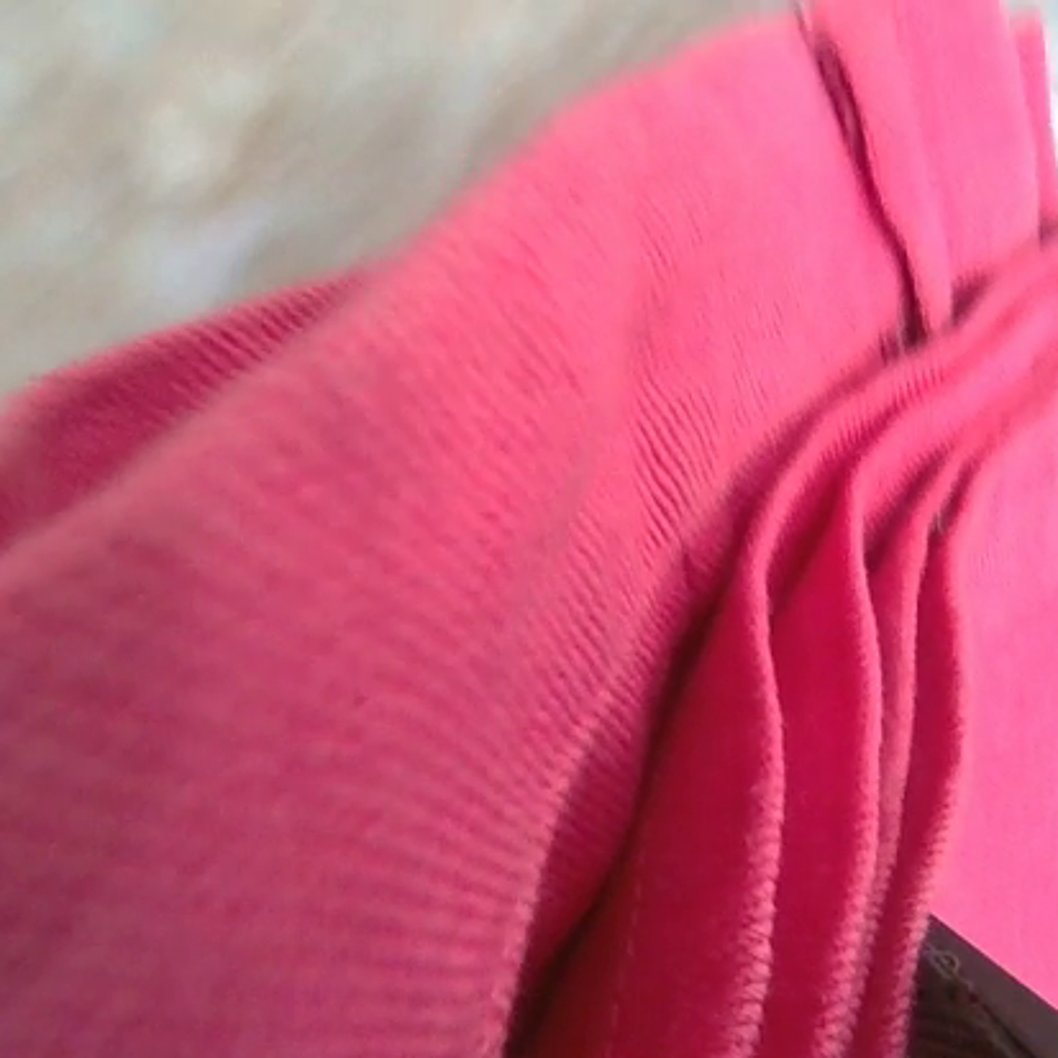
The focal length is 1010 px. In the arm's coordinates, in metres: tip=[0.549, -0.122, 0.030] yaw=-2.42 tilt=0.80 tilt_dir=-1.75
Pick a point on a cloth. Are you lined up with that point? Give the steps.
Cloth: at (605, 664)
Going straight down, the gripper lands at: (582, 969)
Offset right in the image ≈ 0.005 m
Offset up in the image ≈ 0.029 m
Image right, in the arm's axes = (cos(yaw), sin(yaw)) = (cos(-2.42), sin(-2.42)) = (-0.751, -0.661)
Image up, in the arm's axes = (-sin(yaw), cos(yaw)) = (0.661, -0.751)
Move = offset right × image right + offset up × image up = 0.005 × (-0.751, -0.661) + 0.029 × (0.661, -0.751) = (0.015, -0.025) m
Goal = tip + move = (0.549, -0.122) + (0.015, -0.025) = (0.564, -0.147) m
Distance to move = √(0.015² + (-0.025)²) = 0.029 m
Lined up (within 0.02 m)? 0.029 ≥ 0.02, so no
